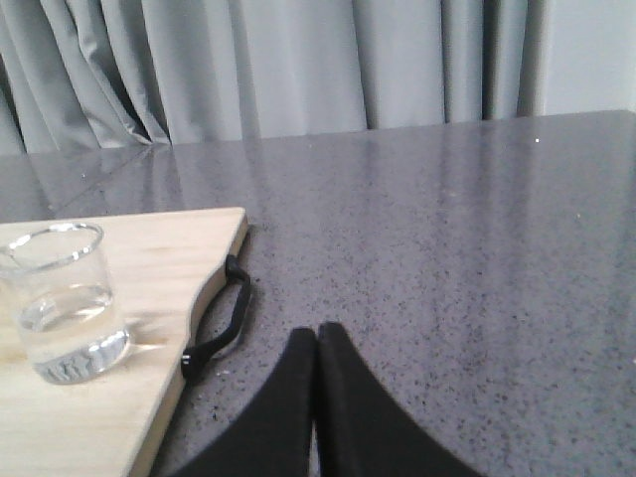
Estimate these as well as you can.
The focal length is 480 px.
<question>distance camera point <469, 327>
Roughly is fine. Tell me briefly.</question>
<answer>About 26 cm.</answer>
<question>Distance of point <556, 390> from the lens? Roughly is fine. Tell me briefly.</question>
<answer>Estimated at 22 cm.</answer>
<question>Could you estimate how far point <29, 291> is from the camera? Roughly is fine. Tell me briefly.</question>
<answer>Around 20 cm.</answer>
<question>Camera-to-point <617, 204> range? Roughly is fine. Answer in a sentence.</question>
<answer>It's about 39 cm away.</answer>
